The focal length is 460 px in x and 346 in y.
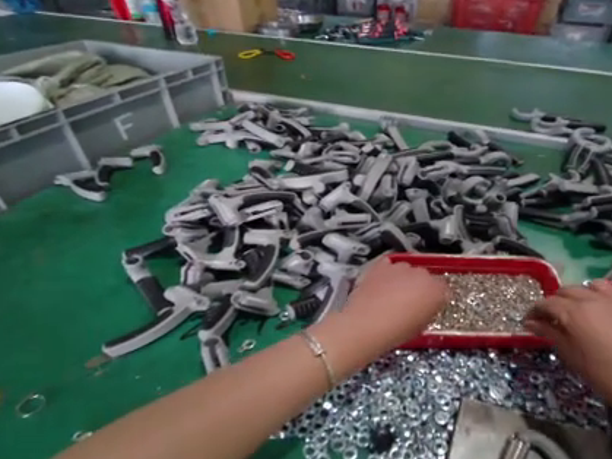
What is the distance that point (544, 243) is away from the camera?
618mm

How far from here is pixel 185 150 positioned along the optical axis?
35.67 inches

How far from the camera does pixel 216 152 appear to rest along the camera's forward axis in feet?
2.916

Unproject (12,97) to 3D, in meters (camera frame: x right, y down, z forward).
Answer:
(-0.517, -0.327, 0.907)

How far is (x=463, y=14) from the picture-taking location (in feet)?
10.570

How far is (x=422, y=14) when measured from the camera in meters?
3.795

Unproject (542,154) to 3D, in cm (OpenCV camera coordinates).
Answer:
(47.0, -19.9, 81.9)

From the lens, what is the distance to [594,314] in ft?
1.055

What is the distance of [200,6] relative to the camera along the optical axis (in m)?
1.690

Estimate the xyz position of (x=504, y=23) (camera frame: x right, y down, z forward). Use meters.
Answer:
(1.558, -2.195, 3.123)

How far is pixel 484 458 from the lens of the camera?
389mm

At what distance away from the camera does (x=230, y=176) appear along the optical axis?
2.690 feet
